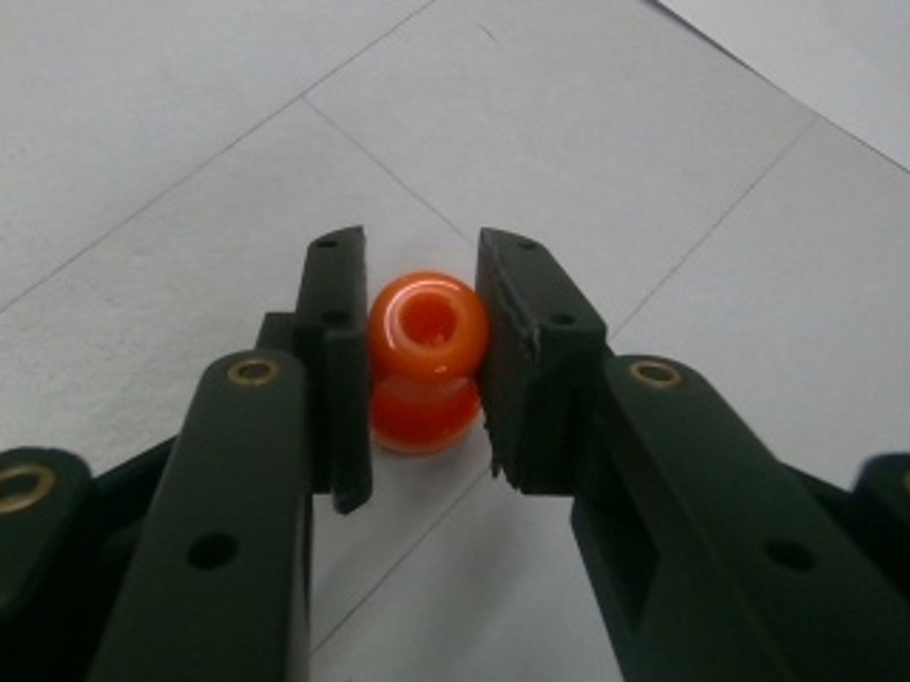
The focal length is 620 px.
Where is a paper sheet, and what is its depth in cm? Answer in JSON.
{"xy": [874, 61], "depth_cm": 15.5}
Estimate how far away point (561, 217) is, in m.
0.137
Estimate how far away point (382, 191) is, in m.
0.138
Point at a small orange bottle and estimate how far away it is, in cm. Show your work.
Location: (425, 331)
Opposite edges: (427, 274), (427, 453)
Size in the image = 453 - 274 = 179 px
Actual size ≈ 3.2 cm
Depth = focal length · actual size / size in the image = 620 · 3.2 / 179 = 11.1 cm
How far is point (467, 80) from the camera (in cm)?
15.0
